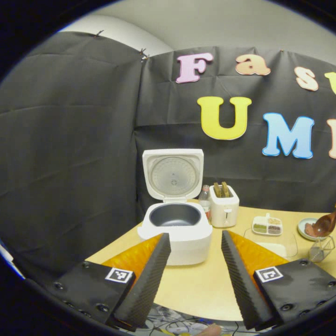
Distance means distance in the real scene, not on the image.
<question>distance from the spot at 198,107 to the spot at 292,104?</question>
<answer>The estimated distance from the spot at 292,104 to the spot at 198,107 is 348 millimetres.</answer>
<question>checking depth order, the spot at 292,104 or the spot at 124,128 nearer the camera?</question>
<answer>Out of the spot at 292,104 and the spot at 124,128, closest to the camera is the spot at 292,104.</answer>
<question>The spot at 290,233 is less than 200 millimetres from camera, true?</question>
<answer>nope</answer>
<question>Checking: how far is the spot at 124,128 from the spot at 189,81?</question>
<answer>Going straight from the spot at 124,128 to the spot at 189,81 covers 332 millimetres.</answer>
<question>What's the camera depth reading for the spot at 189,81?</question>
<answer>The range from the camera to the spot at 189,81 is 480 millimetres.</answer>
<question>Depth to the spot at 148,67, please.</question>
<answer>From the lens, the spot at 148,67 is about 538 millimetres away.</answer>
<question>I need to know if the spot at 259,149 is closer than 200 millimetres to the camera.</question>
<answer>nope</answer>
